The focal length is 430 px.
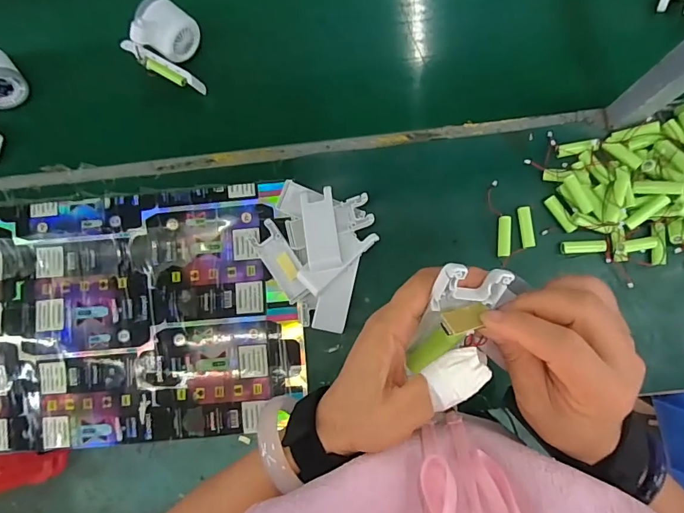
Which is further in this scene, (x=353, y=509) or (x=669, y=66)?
(x=669, y=66)

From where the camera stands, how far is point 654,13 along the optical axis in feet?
1.846

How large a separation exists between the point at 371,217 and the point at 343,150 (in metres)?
0.105

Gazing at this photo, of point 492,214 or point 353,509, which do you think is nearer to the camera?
point 353,509

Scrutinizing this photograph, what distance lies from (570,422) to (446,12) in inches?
30.26

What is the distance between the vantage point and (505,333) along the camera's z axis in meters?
0.226

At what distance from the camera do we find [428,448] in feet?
0.857

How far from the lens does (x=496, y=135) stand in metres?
0.547

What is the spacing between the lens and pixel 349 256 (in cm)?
51.8

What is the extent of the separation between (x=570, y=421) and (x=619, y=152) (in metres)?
0.405

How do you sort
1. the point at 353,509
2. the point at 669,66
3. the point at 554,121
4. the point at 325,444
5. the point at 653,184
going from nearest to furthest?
the point at 353,509 → the point at 325,444 → the point at 669,66 → the point at 653,184 → the point at 554,121

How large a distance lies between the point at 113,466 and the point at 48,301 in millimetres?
979

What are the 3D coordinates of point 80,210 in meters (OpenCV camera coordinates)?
(-0.335, -0.057, 0.584)

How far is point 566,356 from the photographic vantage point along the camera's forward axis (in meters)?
0.208

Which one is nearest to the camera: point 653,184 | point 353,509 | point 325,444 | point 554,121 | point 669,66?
point 353,509

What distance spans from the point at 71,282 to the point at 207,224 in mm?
195

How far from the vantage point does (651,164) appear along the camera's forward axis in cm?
48.0

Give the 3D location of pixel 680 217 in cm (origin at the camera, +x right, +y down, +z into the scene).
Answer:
(38.8, -4.3, 47.5)

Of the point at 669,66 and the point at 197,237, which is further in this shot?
the point at 197,237

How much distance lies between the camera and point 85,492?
4.320 ft

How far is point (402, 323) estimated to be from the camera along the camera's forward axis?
24.3cm

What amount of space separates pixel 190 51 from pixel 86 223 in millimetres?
261

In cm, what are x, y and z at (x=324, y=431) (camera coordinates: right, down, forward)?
(-1.0, 10.8, 25.9)
